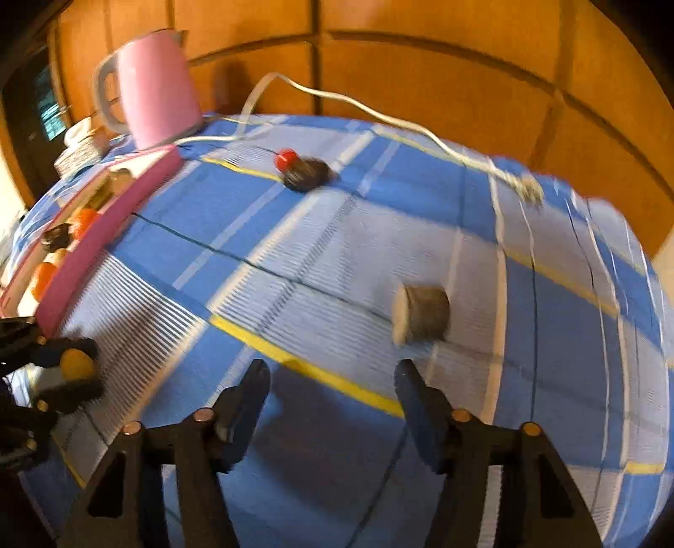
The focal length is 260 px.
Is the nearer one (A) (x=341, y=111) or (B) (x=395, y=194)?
(B) (x=395, y=194)

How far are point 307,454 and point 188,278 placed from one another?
0.456ft

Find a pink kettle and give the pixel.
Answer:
(154, 90)

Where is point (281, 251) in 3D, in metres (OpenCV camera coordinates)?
(-0.035, -0.030, 0.179)

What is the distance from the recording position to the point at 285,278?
165mm

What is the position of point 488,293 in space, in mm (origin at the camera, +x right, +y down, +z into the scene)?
(110, -1, 158)

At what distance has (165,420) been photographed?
0.346 ft

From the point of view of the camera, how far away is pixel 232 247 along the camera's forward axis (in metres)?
0.183

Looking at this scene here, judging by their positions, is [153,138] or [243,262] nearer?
[243,262]

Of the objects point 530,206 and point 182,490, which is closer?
point 182,490

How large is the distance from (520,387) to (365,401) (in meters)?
0.096

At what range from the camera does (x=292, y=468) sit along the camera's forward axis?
99 mm

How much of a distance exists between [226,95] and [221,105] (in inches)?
1.13

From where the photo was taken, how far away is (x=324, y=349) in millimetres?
136

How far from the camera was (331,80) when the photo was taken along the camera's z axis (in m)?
0.326

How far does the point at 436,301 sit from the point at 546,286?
0.439 ft

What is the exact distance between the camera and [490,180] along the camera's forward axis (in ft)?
0.837

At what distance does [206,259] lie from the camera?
0.175 meters
